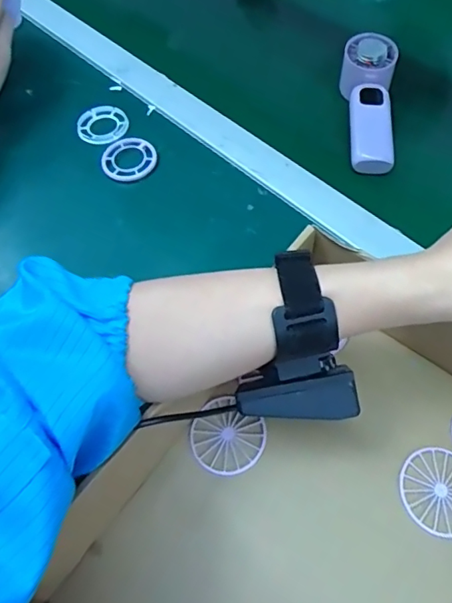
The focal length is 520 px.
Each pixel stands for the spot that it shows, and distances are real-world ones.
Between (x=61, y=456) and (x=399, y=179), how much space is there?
47.12 inches

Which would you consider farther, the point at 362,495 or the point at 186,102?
the point at 186,102

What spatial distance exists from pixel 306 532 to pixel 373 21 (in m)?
1.113

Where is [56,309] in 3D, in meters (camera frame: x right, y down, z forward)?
(-0.082, 0.002, 0.263)

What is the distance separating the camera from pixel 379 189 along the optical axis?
127.5 cm

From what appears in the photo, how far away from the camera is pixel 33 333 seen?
0.859 feet

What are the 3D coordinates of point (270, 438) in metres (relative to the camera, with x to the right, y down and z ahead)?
(0.031, 0.090, 0.368)

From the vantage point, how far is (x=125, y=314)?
11.07 inches

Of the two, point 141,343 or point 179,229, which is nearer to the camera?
point 141,343

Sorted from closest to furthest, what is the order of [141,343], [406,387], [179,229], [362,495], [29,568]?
[29,568] → [141,343] → [362,495] → [406,387] → [179,229]

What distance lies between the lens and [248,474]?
14.17 inches

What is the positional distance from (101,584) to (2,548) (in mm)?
137

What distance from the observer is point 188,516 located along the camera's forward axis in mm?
352

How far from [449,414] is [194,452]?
17.7 cm

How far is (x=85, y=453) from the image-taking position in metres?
0.282

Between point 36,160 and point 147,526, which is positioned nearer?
point 147,526

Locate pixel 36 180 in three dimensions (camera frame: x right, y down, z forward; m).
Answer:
(-0.193, -0.126, 0.531)

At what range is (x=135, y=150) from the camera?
0.515 m

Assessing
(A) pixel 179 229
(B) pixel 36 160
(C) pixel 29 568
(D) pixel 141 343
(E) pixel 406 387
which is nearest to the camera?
(C) pixel 29 568

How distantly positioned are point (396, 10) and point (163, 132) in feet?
2.736

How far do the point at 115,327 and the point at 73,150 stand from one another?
1.072 ft

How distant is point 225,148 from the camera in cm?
50.4

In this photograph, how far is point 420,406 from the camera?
375 mm
